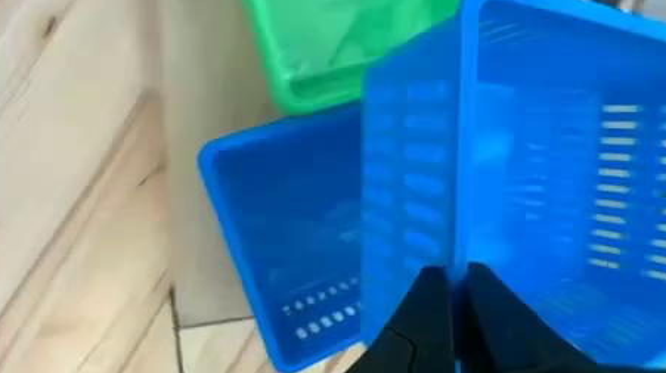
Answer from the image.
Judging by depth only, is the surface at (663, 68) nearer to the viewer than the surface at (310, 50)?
yes

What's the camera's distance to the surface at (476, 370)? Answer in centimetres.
It's roughly 7.4 centimetres from the lens.

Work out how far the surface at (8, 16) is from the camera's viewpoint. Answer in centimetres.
Somewhere near 26.9 centimetres.

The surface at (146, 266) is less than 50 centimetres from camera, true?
yes

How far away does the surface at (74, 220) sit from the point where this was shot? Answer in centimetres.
Roughly 29.2 centimetres from the viewpoint.

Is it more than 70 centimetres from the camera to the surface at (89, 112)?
no

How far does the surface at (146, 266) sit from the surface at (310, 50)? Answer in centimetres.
It comes to 16.8 centimetres.

